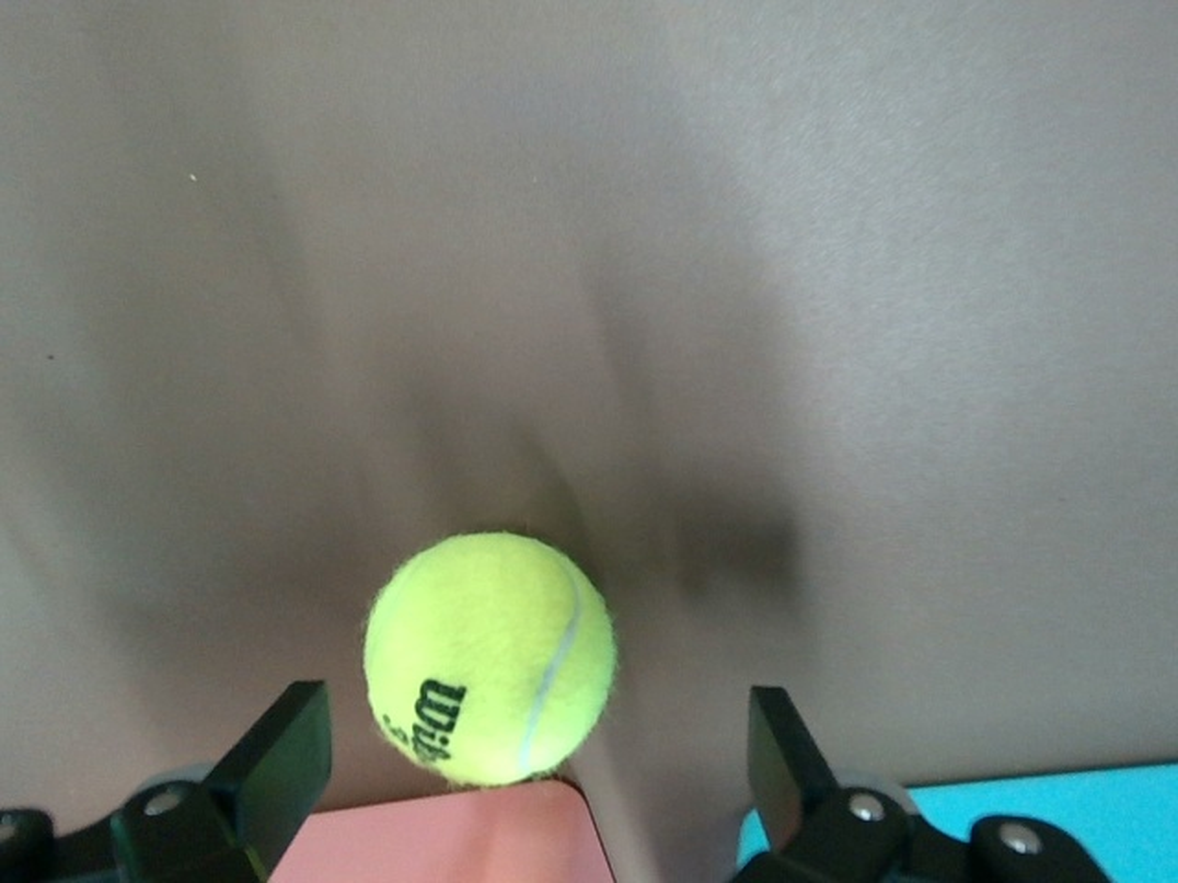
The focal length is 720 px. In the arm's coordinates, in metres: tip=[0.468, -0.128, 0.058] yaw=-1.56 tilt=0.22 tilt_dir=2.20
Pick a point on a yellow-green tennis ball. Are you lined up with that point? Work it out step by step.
Yellow-green tennis ball: at (490, 653)
Spot straight below the gripper: (552, 689)
Offset right in the picture ≈ -0.014 m
Offset up in the picture ≈ 0.010 m
Picture right, in the arm's axes = (cos(yaw), sin(yaw)) = (cos(-1.56), sin(-1.56)) = (0.011, -1.000)
Picture up, in the arm's axes = (-sin(yaw), cos(yaw)) = (1.000, 0.011)
Move = offset right × picture right + offset up × picture up = -0.014 × (0.011, -1.000) + 0.010 × (1.000, 0.011) = (0.010, 0.014) m
Goal = tip + move = (0.468, -0.128) + (0.010, 0.014) = (0.478, -0.114) m
Length of the move = √(0.010² + 0.014²) = 0.017 m
Lined up (within 0.02 m)? 0.017 < 0.02, so yes
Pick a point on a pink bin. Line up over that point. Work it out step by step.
Pink bin: at (461, 843)
Spot straight below the gripper: (552, 689)
Offset right in the picture ≈ -0.036 m
Offset up in the picture ≈ -0.072 m
Picture right, in the arm's axes = (cos(yaw), sin(yaw)) = (cos(-1.56), sin(-1.56)) = (0.011, -1.000)
Picture up, in the arm's axes = (-sin(yaw), cos(yaw)) = (1.000, 0.011)
Move = offset right × picture right + offset up × picture up = -0.036 × (0.011, -1.000) + (-0.072) × (1.000, 0.011) = (-0.072, 0.035) m
Goal = tip + move = (0.468, -0.128) + (-0.072, 0.035) = (0.396, -0.093) m
Length of the move = √((-0.072)² + 0.035²) = 0.080 m
Lined up already (within 0.02 m)? 0.080 ≥ 0.02, so no
